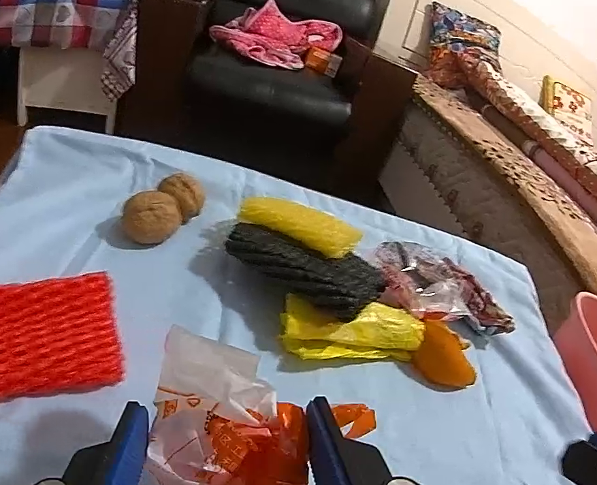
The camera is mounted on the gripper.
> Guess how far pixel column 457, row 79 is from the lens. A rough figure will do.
Approx. 155 centimeters
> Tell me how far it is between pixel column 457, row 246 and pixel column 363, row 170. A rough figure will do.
Approx. 110 centimeters
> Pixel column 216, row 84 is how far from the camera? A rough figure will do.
Approx. 122 centimeters
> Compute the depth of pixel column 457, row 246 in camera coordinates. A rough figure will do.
Approx. 40 centimeters
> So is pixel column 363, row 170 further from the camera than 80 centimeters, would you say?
Yes
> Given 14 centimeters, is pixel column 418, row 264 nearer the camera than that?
No
